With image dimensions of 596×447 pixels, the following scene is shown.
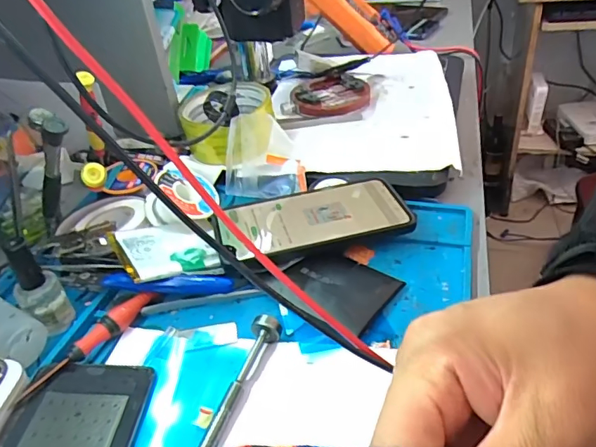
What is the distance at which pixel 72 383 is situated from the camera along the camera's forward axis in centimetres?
29.8

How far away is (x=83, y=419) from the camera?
11.06 inches

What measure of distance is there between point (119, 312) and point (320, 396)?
146 millimetres

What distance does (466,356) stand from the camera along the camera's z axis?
0.544ft

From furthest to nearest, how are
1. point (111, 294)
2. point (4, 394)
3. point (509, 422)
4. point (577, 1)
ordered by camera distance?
point (577, 1) > point (111, 294) > point (4, 394) > point (509, 422)

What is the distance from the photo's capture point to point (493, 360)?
0.537 ft

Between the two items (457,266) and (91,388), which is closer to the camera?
(91,388)

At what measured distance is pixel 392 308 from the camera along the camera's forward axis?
0.34m

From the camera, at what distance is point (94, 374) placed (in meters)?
0.30

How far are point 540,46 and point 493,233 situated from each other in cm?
56.6

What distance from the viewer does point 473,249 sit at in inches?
14.78

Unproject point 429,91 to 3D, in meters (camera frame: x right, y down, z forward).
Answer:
(0.150, -0.150, 0.558)

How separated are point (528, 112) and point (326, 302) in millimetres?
1422

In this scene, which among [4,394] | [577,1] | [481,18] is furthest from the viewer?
[481,18]

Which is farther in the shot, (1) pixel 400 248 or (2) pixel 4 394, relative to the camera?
(1) pixel 400 248

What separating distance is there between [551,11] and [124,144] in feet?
4.05

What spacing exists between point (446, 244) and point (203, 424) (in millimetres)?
222

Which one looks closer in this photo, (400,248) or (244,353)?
(244,353)

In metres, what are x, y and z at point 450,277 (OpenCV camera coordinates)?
(0.110, 0.039, 0.355)

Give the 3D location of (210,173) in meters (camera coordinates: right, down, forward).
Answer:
(-0.083, -0.048, 0.464)

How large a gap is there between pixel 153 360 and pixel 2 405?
8.5 centimetres

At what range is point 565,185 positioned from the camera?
64.38 inches

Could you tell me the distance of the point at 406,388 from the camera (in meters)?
0.17
